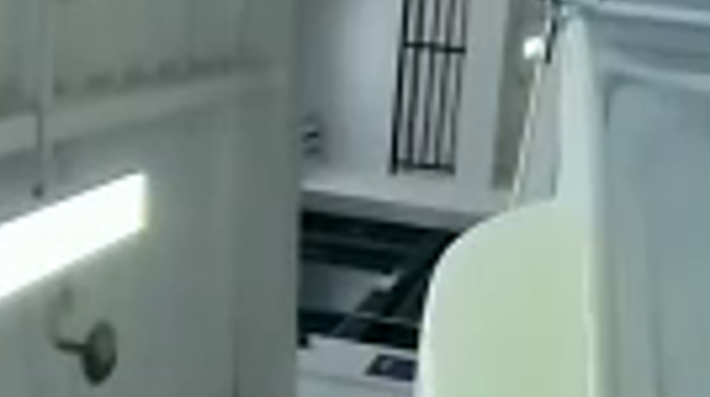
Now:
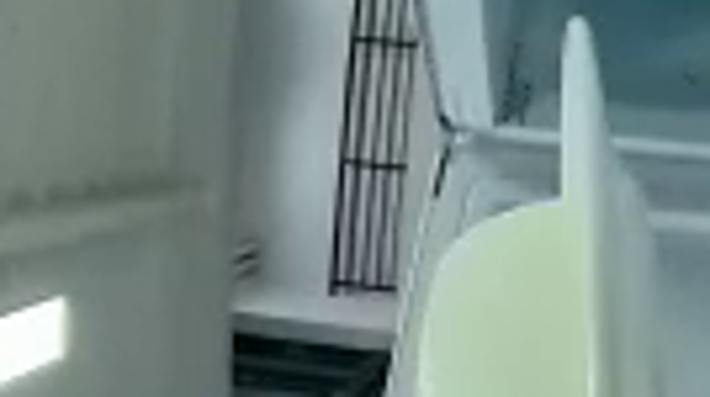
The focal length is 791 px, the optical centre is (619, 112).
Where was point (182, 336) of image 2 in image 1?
[254, 210]
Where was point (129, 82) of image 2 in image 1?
out of view
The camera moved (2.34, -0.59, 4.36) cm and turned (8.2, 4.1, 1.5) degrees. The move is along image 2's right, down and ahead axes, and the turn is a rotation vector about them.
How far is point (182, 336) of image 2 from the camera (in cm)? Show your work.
In image 1: (254, 210)
Lens distortion: too large to triangulate
Depth ≈ 332.0 cm
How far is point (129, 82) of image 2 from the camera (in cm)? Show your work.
In image 1: out of view, so can't triangulate
Depth ≈ 287.5 cm
